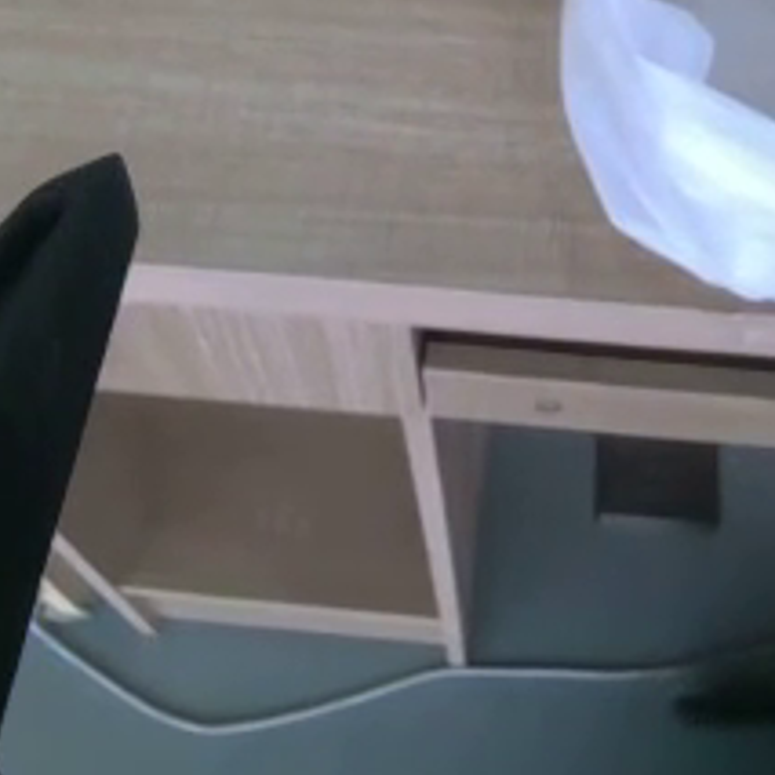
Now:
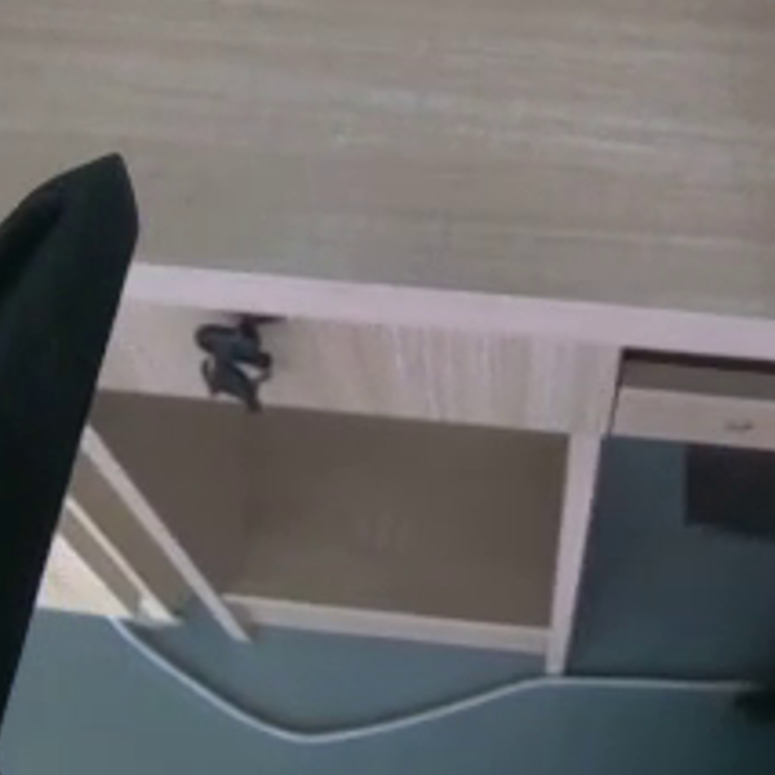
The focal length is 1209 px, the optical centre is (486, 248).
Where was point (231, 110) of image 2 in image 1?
[19, 96]
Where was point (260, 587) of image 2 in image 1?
[160, 580]
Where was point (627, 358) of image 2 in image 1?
[424, 339]
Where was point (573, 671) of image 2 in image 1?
[476, 661]
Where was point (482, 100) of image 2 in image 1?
[267, 84]
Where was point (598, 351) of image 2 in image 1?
[389, 331]
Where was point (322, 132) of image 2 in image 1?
[106, 117]
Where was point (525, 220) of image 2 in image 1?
[296, 200]
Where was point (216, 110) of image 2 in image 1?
[5, 96]
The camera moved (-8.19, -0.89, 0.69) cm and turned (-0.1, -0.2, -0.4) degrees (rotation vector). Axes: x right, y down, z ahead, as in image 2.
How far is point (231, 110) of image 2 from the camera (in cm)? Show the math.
Same point in image 1: (19, 96)
Lens distortion: small
Corrected for the turn = (19, 96) rotated by (0.1, 0.2, 0.4) degrees = (25, 91)
Disparity in x = 25 - 231 = -206 px
Pixels from centre = 25 - 486 = -461 px
Depth = (focal length * move right - pixels from centre * move ahead) / disparity = (1209 * (-8.19) - (-461) * 0.69) / (-206) = (-9901.71 - (-318.09)) / (-206) = -9583.62 / (-206) = 46.5 cm
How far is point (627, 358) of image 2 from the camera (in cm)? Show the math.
Same point in image 1: (424, 339)
Lens distortion: small
Corrected for the turn = (424, 339) rotated by (0.1, 0.2, 0.4) degrees = (428, 336)
Disparity in x = 428 - 627 = -199 px
Pixels from centre = 428 - 486 = -58 px
Depth = (focal length * move right - pixels from centre * move ahead) / disparity = (1209 * (-8.19) - (-58) * 0.69) / (-199) = (-9901.71 - (-40.02)) / (-199) = -9861.69 / (-199) = 49.6 cm
